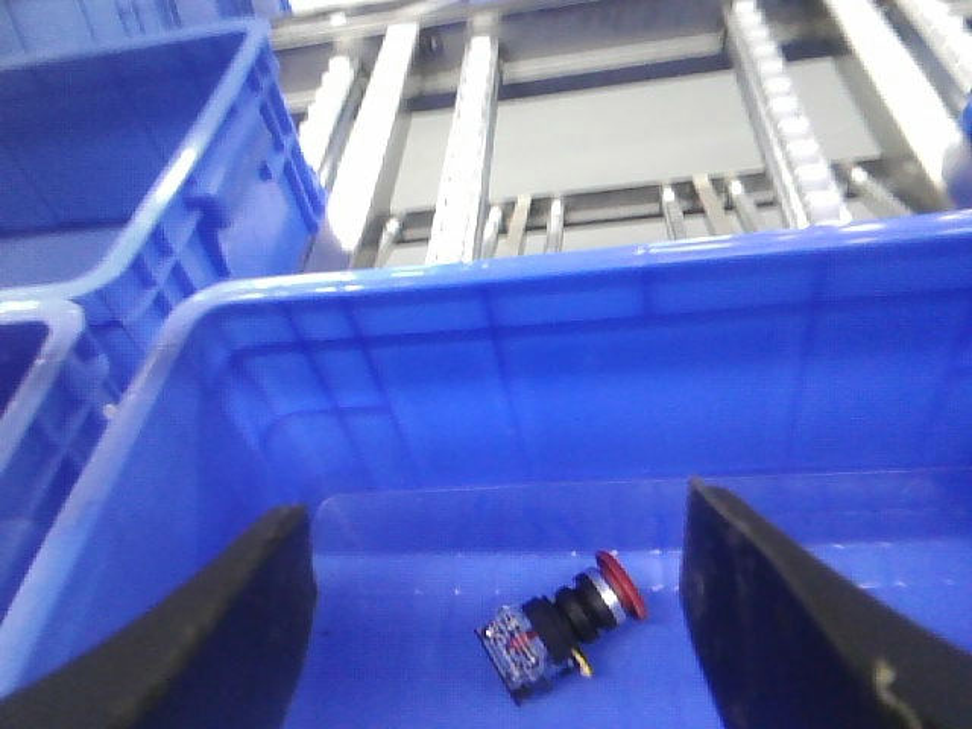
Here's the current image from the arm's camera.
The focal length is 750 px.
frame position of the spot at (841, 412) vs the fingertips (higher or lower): higher
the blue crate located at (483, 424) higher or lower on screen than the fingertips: higher
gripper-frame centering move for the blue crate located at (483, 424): left by 0.4 centimeters, then down by 10.5 centimeters
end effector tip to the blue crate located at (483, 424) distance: 27.7 centimeters
